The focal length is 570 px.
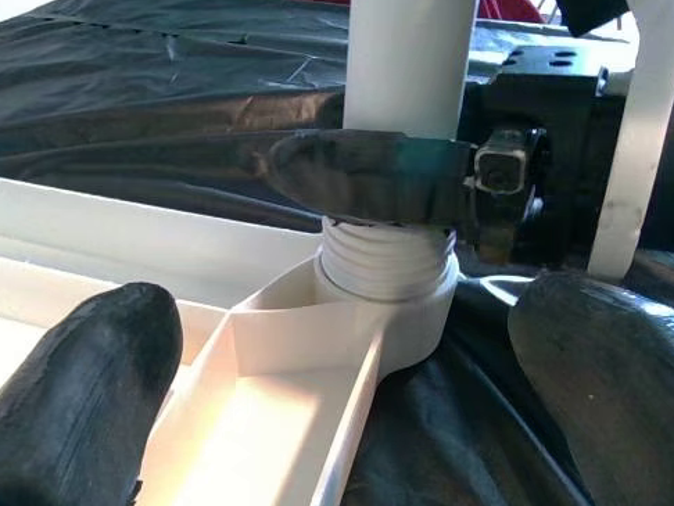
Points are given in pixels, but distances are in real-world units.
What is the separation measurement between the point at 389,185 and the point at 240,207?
5.89 inches

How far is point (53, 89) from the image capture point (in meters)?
0.431

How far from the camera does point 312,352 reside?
0.193 m

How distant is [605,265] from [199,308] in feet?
0.378

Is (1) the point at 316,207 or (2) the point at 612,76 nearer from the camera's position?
(2) the point at 612,76

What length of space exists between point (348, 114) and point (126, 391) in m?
0.123

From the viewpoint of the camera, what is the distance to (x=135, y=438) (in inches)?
2.88

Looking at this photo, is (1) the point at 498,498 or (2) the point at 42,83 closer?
(1) the point at 498,498

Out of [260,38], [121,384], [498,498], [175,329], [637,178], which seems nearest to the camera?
[121,384]

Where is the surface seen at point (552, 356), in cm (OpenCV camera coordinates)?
(3.4, 1.6, 8.8)

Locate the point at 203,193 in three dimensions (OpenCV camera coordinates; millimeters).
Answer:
(-72, -32, 299)

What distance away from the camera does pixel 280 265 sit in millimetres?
217

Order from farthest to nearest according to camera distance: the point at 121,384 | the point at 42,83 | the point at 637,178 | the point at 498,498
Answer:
the point at 42,83, the point at 498,498, the point at 637,178, the point at 121,384

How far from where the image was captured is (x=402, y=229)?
6.72 inches

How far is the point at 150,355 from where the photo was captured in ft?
0.266

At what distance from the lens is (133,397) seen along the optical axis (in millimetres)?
73

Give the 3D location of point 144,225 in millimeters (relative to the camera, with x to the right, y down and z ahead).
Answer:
(-81, -11, 233)

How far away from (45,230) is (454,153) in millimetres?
192

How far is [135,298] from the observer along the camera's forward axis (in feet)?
0.283

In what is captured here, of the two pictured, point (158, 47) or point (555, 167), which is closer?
point (555, 167)

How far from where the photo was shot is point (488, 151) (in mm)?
140

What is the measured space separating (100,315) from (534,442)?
6.06 inches

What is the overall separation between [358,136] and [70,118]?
288 mm
